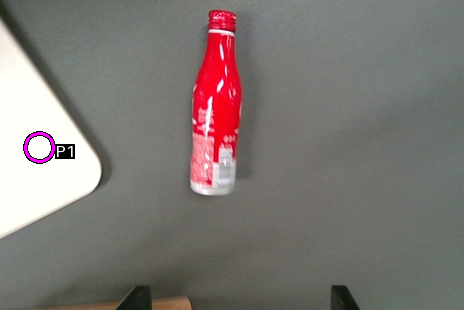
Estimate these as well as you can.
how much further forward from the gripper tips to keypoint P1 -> 7.8 inches
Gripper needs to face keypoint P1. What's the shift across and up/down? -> 9.3 inches left and 2.9 inches up
